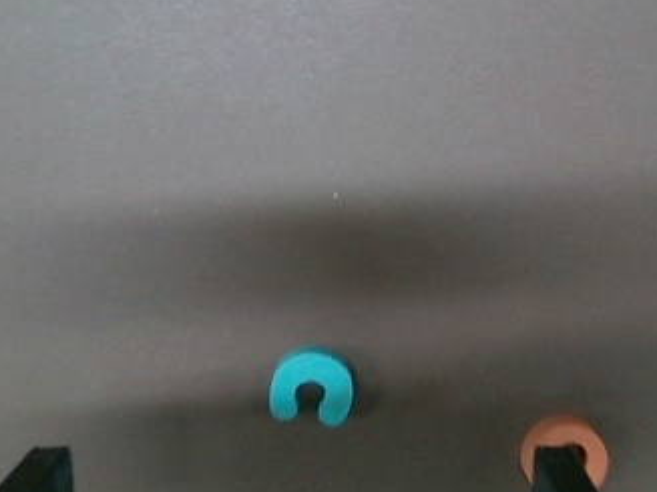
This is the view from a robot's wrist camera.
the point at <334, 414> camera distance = 9.2 in.
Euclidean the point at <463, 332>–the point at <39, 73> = 5.7 in.
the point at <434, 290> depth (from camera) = 9.3 in.
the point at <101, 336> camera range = 9.2 in.
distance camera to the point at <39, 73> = 8.7 in.
